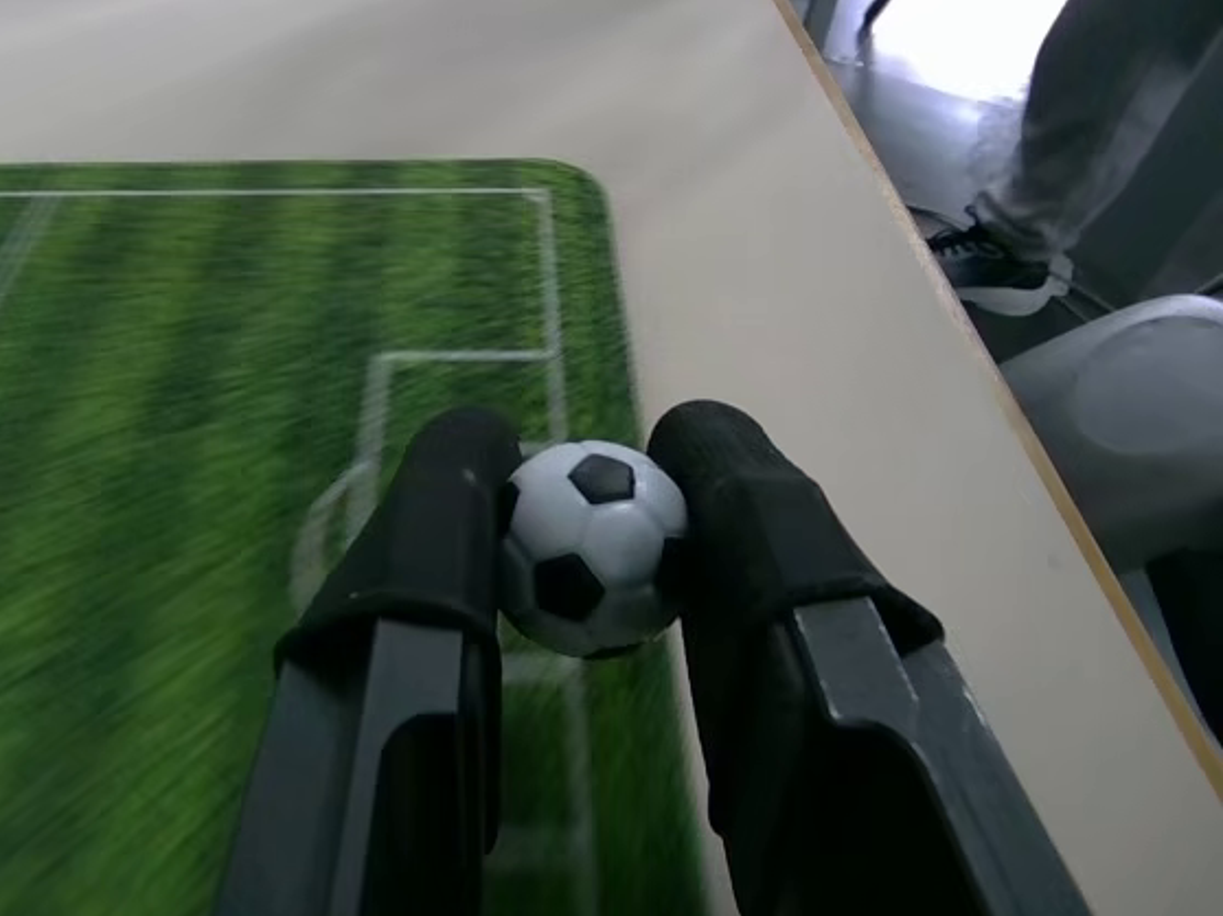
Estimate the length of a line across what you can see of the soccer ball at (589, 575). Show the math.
Real span ≈ 2.1 cm
Edges: (581, 656), (604, 442)
Apparent span = √((604 − 581)² + (656 − 442)²) = 215 px
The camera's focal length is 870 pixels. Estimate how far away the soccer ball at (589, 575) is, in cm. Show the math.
Depth = focal length × real span / apparent span = 870 × 2.1 / 215 = 8.5 cm
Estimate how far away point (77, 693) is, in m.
0.114
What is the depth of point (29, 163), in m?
0.213
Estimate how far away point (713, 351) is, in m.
0.159
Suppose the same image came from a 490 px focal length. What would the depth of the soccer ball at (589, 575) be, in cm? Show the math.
Depth = focal length × real span / apparent span = 490 × 2.1 / 215 = 4.8 cm
